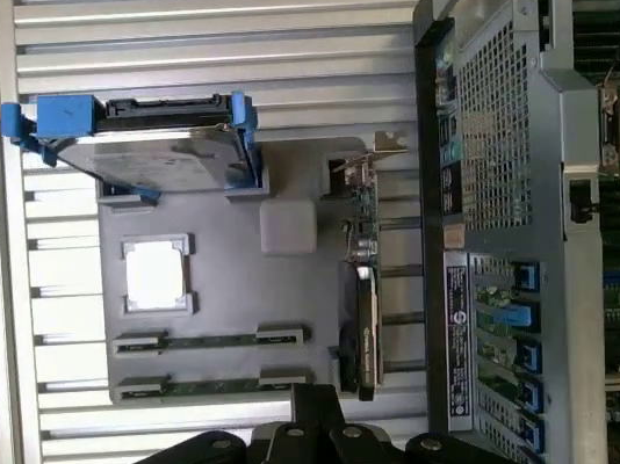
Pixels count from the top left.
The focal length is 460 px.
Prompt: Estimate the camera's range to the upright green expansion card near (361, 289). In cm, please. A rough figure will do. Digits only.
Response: 29

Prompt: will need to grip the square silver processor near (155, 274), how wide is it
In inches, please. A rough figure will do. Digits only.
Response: 2

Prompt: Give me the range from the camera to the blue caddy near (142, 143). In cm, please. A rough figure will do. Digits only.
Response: 23

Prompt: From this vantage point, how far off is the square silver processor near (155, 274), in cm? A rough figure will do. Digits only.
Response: 35

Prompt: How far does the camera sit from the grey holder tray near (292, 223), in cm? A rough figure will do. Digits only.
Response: 23

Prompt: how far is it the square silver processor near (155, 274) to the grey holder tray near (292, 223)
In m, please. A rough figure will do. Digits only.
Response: 0.16

